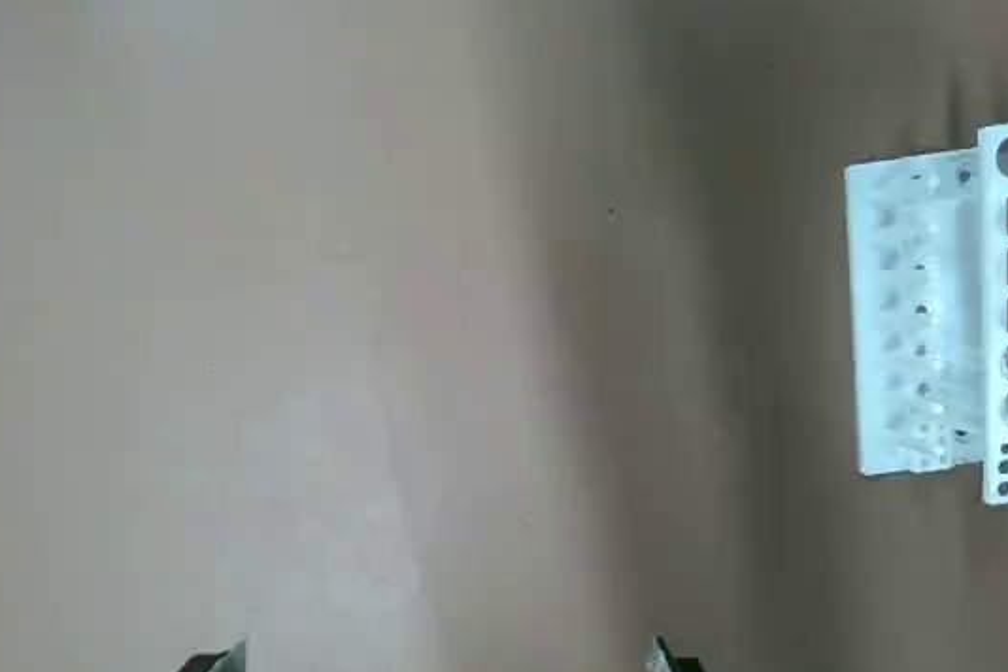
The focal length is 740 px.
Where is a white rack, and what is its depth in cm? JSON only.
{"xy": [997, 327], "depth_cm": 43.2}
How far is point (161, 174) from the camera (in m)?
0.494
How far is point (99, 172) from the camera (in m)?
0.493
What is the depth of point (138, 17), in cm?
47.7
